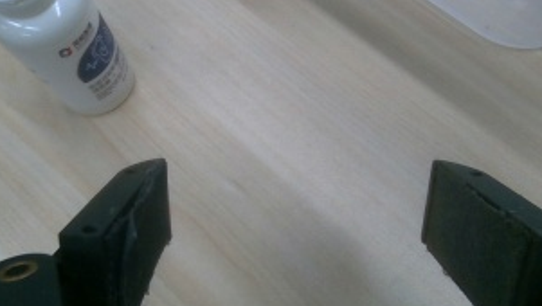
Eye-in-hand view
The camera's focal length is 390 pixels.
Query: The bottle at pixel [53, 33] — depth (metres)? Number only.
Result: 0.111
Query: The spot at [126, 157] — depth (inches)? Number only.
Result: 5.9
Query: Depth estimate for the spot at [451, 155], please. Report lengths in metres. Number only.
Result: 0.151
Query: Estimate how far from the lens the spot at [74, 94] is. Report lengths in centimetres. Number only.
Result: 13.7
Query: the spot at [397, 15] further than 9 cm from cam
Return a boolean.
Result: True
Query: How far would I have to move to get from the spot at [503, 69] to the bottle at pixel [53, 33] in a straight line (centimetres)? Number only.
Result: 16.7
